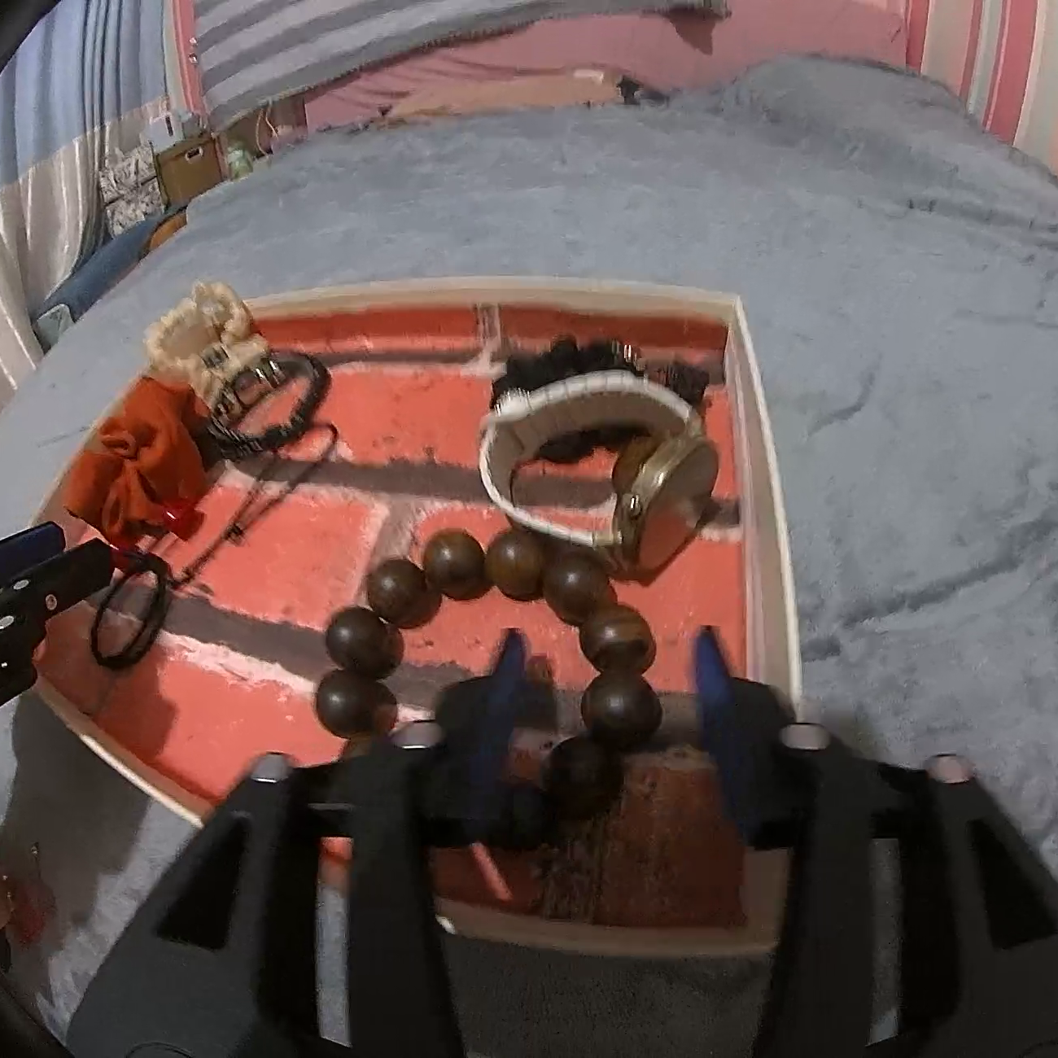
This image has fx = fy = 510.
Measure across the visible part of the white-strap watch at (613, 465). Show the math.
Actual span ≈ 7.8 cm
Opposite edges: (491, 411), (707, 508)
Span in pixels = √((707 − 491)² + (508 − 411)²) = 237 px
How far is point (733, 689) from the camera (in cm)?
9.4
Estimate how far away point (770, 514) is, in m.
0.138
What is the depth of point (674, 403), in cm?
15.4
